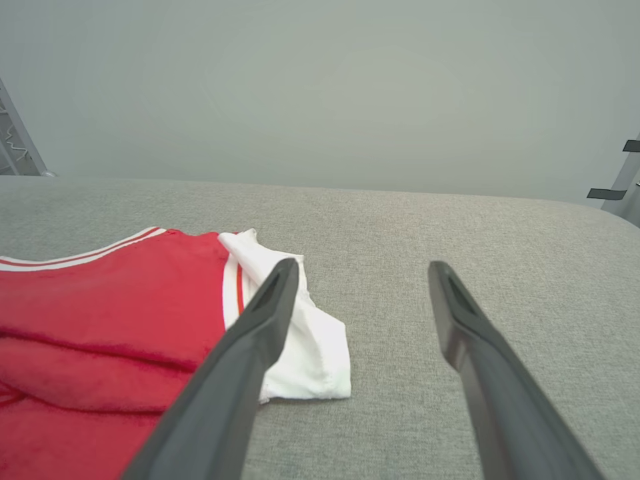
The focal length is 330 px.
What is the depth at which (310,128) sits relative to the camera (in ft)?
1.933

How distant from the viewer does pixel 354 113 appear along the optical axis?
1.825 feet

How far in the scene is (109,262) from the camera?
0.881ft

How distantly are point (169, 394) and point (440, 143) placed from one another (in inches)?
21.13

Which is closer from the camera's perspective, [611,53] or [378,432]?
[378,432]

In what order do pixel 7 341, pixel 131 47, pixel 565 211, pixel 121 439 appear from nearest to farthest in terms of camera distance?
pixel 121 439, pixel 7 341, pixel 565 211, pixel 131 47

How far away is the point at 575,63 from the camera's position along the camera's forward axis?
439 millimetres

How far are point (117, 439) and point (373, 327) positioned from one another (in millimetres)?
153

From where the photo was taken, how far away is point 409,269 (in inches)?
10.75

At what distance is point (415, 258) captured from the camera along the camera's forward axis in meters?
0.286

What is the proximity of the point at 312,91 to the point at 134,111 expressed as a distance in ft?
1.152

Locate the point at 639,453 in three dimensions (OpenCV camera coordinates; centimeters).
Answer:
(17.1, 11.5, 15.2)

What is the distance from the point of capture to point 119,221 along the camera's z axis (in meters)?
0.347

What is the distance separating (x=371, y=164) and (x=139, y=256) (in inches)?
17.36

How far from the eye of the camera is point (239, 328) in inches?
3.16

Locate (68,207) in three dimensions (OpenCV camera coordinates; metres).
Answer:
(-0.275, -0.035, 0.377)

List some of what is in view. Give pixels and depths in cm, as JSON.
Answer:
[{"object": "pale wall", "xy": [339, 86], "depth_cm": 53.5}, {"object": "garment", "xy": [79, 319], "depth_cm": 20.1}]

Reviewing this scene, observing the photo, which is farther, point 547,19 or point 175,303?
point 547,19
